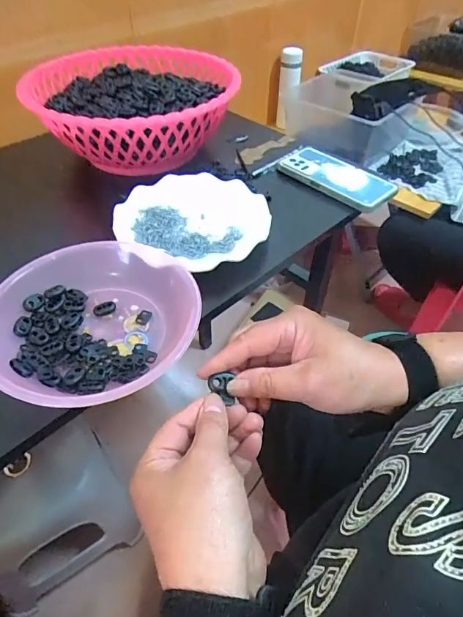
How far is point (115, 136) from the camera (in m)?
0.568
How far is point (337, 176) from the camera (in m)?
0.587
